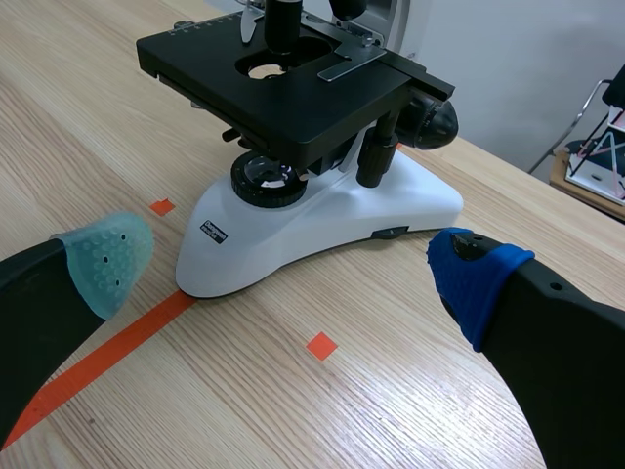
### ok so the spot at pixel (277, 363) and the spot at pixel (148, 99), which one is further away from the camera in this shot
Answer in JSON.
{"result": "spot at pixel (148, 99)"}

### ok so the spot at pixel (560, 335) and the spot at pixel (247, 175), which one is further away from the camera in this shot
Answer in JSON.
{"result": "spot at pixel (247, 175)"}

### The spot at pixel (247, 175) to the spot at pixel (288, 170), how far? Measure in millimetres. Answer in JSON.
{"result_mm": 36}

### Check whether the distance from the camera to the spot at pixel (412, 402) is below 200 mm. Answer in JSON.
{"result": false}

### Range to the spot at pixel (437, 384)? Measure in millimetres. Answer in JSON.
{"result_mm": 313}

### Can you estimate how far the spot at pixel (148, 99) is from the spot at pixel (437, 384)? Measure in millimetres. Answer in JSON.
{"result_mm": 485}

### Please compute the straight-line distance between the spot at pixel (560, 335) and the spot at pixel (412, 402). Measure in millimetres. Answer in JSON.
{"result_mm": 256}

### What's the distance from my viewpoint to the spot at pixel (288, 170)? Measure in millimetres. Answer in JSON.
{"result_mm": 328}

